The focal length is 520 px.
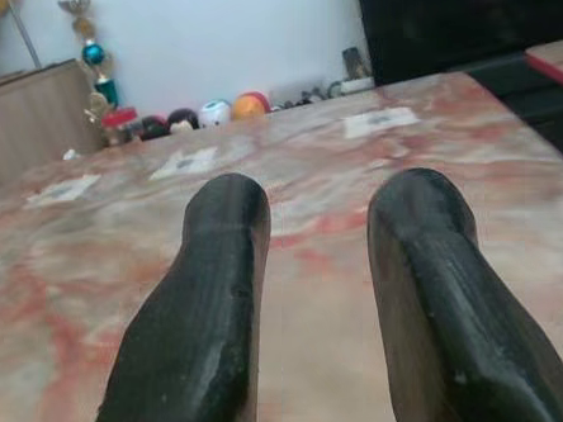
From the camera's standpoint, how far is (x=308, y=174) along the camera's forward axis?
61.6 cm

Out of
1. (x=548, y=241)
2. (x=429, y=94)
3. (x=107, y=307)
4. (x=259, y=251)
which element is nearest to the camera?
(x=259, y=251)

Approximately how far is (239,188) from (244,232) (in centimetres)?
1.6

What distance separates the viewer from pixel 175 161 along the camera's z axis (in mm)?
818

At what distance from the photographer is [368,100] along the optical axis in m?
0.86

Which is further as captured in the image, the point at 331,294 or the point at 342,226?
the point at 342,226

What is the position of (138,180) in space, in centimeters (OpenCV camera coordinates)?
(-21.5, -4.6, 77.6)

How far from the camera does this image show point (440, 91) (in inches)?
31.43

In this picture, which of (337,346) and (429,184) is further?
(337,346)

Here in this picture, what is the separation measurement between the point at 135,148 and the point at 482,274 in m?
0.95

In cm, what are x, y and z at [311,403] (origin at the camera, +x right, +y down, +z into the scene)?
(1.6, 10.6, 29.1)

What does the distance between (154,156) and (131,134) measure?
24.74 inches

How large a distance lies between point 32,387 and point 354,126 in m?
0.53

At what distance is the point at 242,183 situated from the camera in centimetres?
10.0

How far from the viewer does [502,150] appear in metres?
0.54

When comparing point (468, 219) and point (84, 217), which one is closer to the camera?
point (468, 219)

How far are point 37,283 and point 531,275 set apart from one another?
0.46 meters

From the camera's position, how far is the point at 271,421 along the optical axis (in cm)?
28.6

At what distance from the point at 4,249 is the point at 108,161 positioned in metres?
0.31

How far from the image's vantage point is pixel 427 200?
9.5 cm

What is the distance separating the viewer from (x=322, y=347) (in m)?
0.33

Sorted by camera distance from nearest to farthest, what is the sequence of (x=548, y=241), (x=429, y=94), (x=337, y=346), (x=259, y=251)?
1. (x=259, y=251)
2. (x=337, y=346)
3. (x=548, y=241)
4. (x=429, y=94)

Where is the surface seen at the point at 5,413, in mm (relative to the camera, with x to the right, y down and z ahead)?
(-185, 136, 354)
